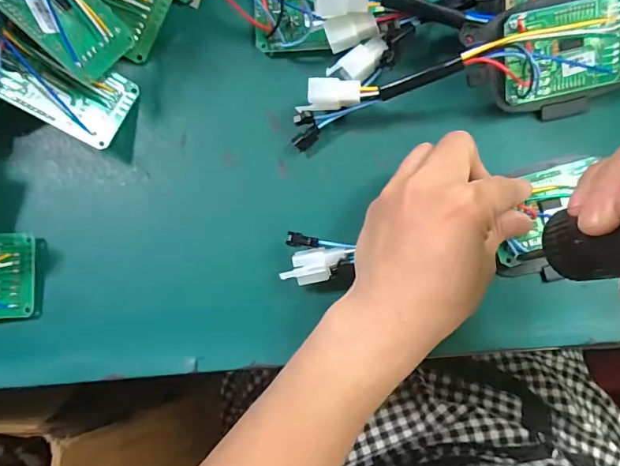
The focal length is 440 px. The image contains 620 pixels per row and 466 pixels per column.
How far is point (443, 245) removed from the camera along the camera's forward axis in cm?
19.1

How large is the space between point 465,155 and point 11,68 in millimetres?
242

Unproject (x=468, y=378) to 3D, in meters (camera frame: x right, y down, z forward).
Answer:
(0.156, 0.141, 0.414)

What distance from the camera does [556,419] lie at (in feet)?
1.29

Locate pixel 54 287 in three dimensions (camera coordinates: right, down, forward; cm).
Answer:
(-15.1, 3.3, 28.3)

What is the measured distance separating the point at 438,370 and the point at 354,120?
27.4 cm

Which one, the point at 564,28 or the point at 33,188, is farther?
the point at 33,188

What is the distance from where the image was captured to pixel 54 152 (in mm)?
292

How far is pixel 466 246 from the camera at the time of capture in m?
0.19

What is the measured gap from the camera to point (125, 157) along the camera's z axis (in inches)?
11.19

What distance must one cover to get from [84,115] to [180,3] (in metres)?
0.09

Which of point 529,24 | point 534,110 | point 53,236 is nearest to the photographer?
point 529,24

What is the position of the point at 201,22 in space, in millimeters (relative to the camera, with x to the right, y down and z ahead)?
(-68, -135, 292)

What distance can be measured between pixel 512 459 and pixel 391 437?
101 millimetres

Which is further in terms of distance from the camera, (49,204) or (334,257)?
(49,204)

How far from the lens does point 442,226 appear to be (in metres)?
0.19

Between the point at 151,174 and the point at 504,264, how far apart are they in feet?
0.73

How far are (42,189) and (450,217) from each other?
0.799ft

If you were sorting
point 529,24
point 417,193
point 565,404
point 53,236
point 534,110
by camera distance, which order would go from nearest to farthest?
point 417,193 < point 529,24 < point 534,110 < point 53,236 < point 565,404

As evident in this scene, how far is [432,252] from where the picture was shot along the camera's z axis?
0.630 ft

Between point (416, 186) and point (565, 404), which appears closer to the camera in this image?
point (416, 186)

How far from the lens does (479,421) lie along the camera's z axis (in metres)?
0.35

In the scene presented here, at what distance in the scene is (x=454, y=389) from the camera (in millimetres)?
411
